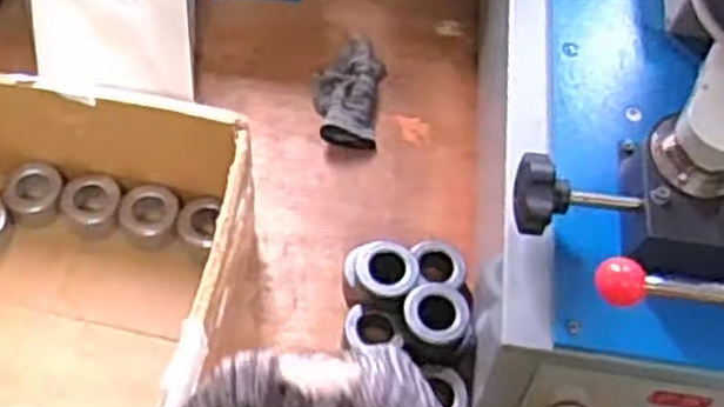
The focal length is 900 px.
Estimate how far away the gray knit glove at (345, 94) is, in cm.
107.4
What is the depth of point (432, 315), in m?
0.840
